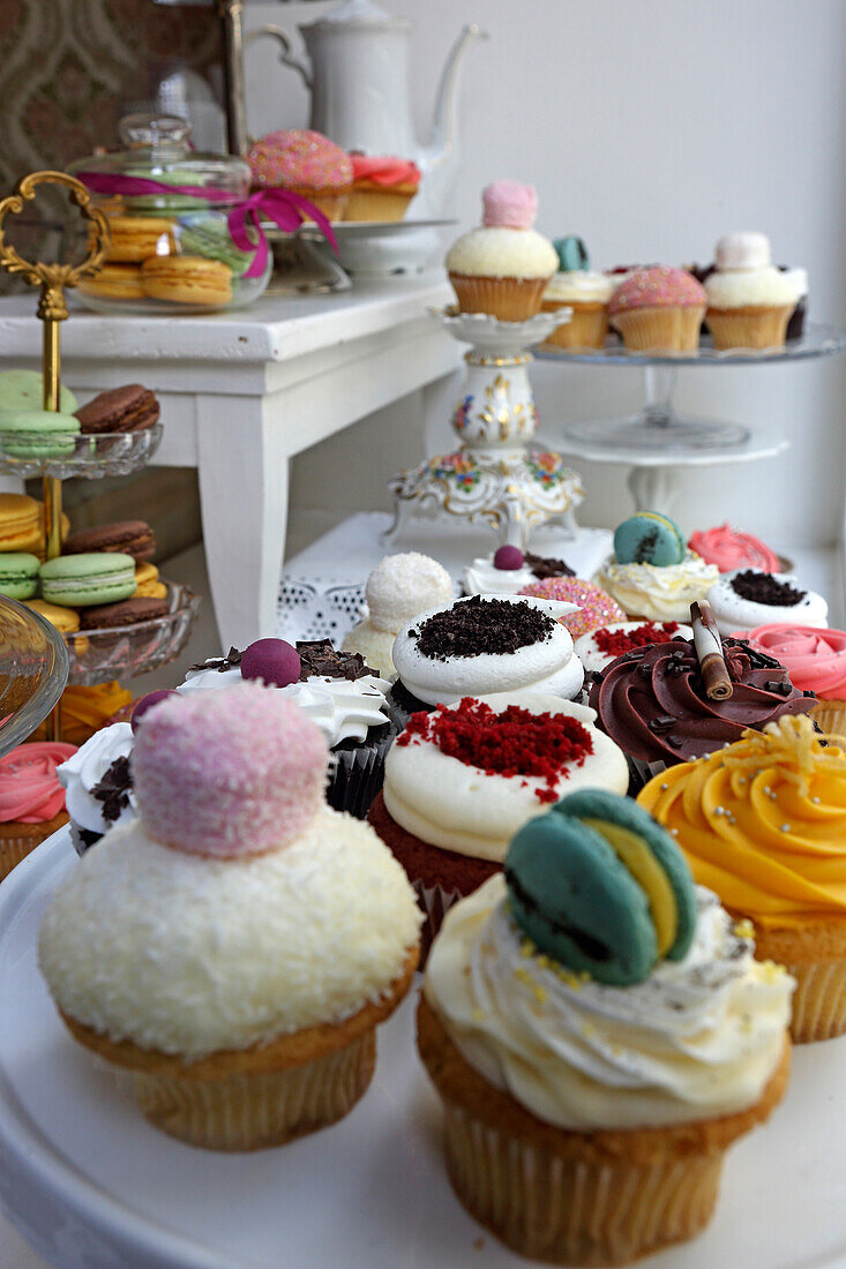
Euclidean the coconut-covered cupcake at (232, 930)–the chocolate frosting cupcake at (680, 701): 0.189 meters
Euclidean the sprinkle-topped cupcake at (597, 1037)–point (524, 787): 0.095 meters
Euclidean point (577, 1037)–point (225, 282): 0.476 meters
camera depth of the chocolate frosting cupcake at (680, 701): 0.515 meters
